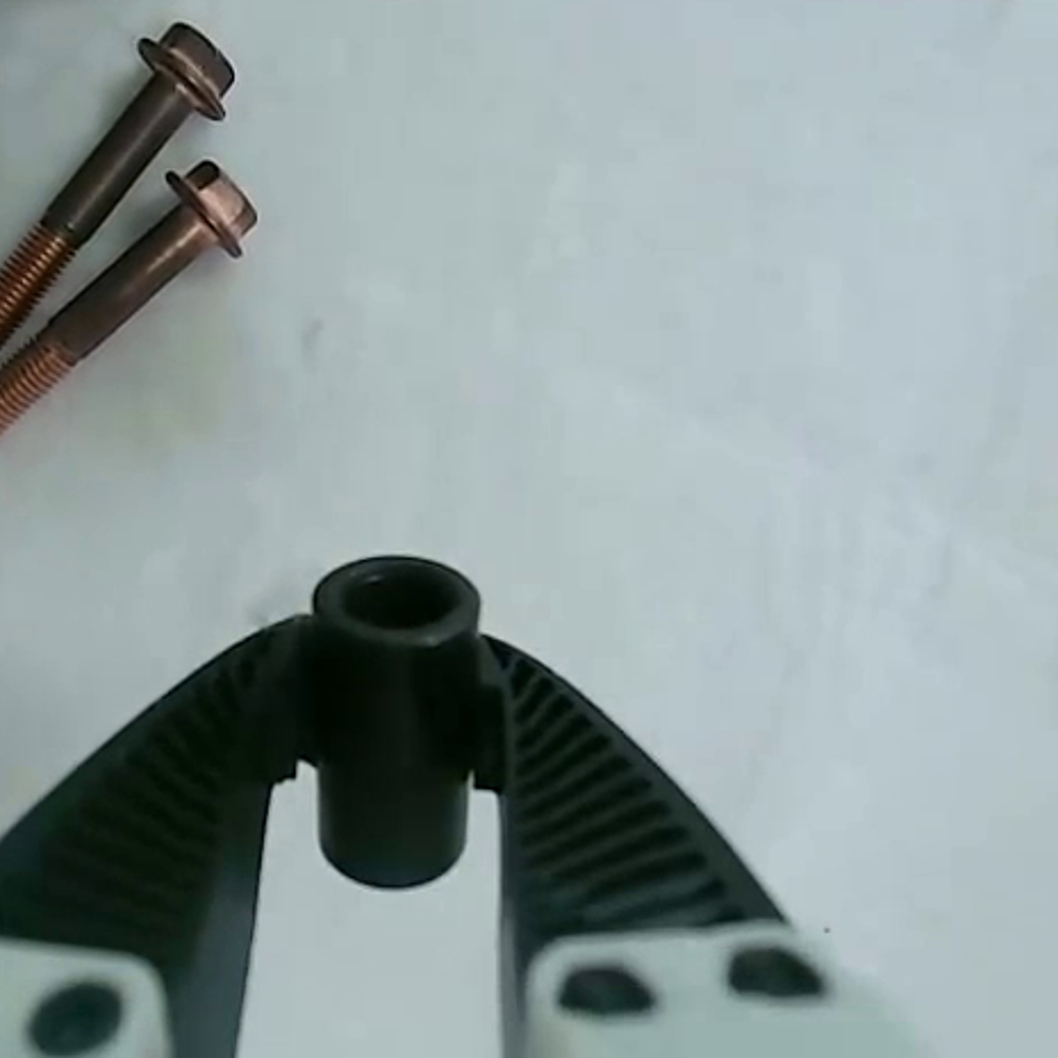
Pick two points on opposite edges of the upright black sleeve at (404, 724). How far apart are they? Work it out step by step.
Actual size ≈ 4.4 cm
Edge pixels: (404, 558), (404, 888)
Size in pixels = 888 - 558 = 330 px
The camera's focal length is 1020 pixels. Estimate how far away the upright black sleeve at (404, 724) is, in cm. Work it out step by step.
Distance from the camera = focal length * actual size / size in pixels = 1020 * 4.4 / 330 = 13.6 cm
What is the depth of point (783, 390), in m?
0.23
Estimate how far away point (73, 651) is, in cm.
20.7
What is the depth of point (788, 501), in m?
0.23
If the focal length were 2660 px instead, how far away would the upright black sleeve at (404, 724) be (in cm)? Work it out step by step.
Distance from the camera = focal length * actual size / size in pixels = 2660 * 4.4 / 330 = 35.5 cm
